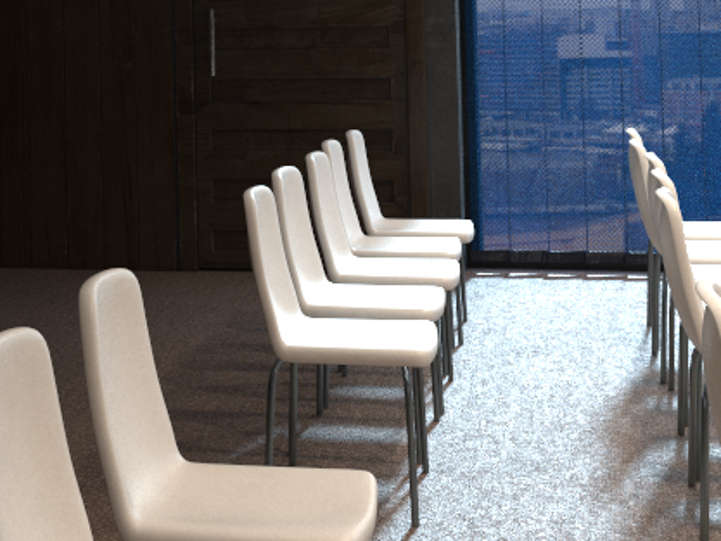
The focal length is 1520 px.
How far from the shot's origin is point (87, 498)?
15.2ft

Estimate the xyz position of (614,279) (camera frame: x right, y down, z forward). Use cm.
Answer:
(133, 2, 844)

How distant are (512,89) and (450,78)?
386 mm

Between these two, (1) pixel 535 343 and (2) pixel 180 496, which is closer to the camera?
(2) pixel 180 496

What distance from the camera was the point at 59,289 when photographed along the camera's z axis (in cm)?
811

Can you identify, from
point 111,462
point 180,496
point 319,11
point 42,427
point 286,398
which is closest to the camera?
point 42,427

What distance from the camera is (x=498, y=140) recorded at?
8.58 metres

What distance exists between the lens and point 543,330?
709 cm

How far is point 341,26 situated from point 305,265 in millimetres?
3302

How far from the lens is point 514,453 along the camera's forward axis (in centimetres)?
517

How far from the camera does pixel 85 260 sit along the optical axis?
8.73m

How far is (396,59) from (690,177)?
5.50 feet

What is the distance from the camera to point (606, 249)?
28.2 feet

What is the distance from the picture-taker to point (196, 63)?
850 centimetres

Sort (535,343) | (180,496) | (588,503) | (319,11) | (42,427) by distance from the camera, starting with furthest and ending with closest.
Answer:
(319,11) → (535,343) → (588,503) → (180,496) → (42,427)

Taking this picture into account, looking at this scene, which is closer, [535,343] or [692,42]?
[535,343]

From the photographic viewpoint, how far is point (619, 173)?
28.0ft

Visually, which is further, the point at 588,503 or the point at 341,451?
the point at 341,451

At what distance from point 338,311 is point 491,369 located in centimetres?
144

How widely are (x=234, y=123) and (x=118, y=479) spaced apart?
5.76m

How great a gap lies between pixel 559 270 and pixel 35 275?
2.91m

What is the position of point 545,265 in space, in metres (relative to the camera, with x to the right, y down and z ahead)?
(1.01, -0.05, 8.75)

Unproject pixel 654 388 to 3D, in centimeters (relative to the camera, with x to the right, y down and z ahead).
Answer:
(108, 41, 606)
